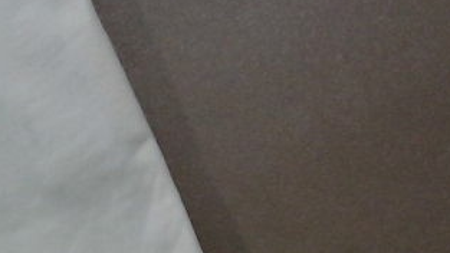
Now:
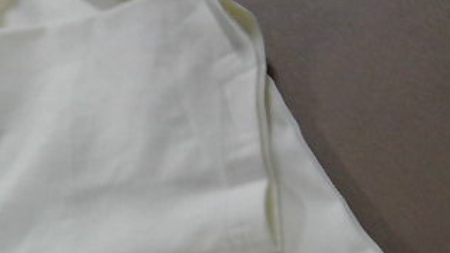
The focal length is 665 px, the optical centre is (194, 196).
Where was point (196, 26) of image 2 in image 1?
out of view
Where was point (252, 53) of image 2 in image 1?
out of view
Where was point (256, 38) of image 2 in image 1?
out of view
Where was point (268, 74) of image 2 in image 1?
out of view
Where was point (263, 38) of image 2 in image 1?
out of view
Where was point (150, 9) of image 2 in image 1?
out of view
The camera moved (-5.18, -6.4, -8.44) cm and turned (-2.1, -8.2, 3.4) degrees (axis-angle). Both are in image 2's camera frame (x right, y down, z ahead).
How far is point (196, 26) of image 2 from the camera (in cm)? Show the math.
Same point in image 1: out of view, so can't triangulate
Depth by eye ≈ 30.0 cm
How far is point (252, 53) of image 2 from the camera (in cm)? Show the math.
Same point in image 1: out of view, so can't triangulate
Depth by eye ≈ 29.0 cm
